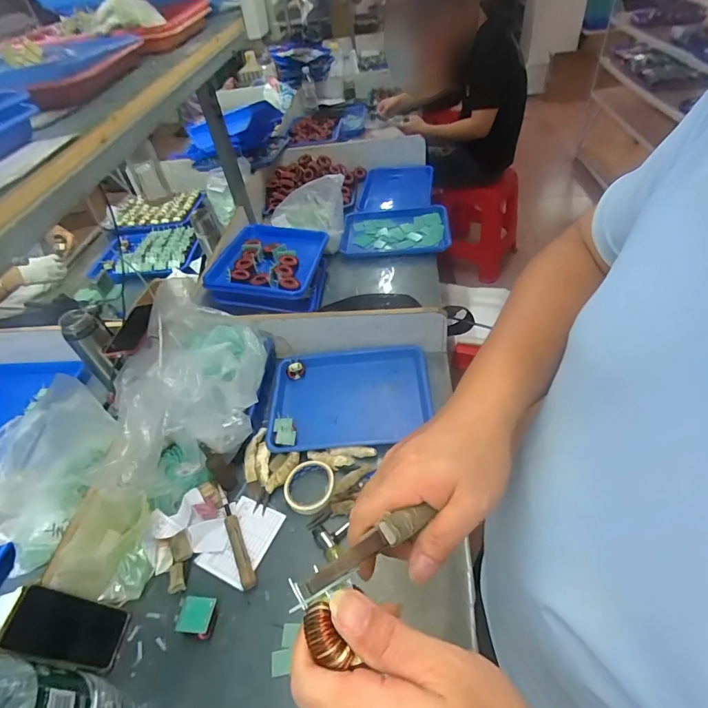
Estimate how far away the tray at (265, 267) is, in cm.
109.8
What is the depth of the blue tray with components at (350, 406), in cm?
89.9
